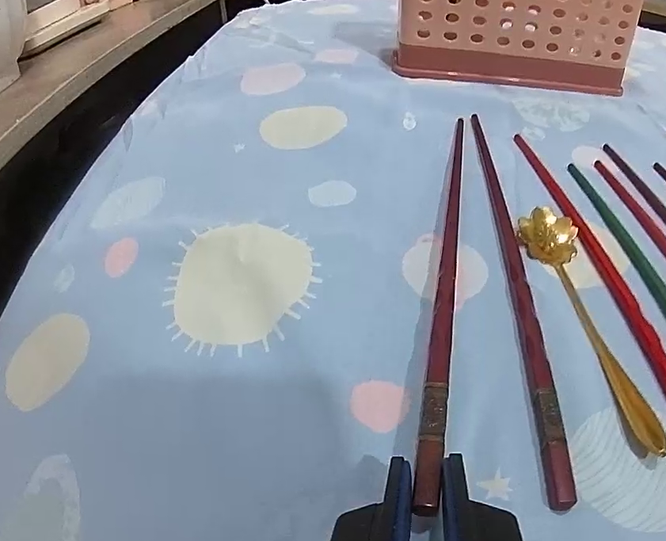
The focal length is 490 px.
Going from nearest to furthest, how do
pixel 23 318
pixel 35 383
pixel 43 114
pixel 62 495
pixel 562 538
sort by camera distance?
pixel 562 538, pixel 62 495, pixel 35 383, pixel 23 318, pixel 43 114

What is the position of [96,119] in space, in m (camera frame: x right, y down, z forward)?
(-0.224, -0.145, 0.402)

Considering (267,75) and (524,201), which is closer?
(524,201)

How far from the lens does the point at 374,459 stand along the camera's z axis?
0.136 meters

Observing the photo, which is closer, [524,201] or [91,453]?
[91,453]

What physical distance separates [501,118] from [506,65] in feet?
0.237

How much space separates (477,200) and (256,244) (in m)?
0.104

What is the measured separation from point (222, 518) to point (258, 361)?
0.057 meters

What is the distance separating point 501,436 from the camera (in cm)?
13.7

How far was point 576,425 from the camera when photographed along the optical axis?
0.443ft

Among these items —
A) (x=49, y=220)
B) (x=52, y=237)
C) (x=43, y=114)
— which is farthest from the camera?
(x=43, y=114)

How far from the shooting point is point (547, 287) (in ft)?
0.591

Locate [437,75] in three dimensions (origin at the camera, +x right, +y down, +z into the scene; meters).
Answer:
(0.070, -0.145, 0.333)

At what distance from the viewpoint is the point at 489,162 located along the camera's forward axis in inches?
9.67

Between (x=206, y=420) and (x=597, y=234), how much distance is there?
0.184 m

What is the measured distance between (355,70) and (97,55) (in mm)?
242

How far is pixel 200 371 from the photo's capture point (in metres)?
0.168

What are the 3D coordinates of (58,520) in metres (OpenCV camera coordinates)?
(-0.098, 0.078, 0.130)

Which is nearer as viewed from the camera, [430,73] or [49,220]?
[49,220]

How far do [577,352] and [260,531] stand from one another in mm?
123

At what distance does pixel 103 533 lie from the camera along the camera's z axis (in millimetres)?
126

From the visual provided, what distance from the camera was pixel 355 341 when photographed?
0.556 ft

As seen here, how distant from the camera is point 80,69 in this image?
353mm
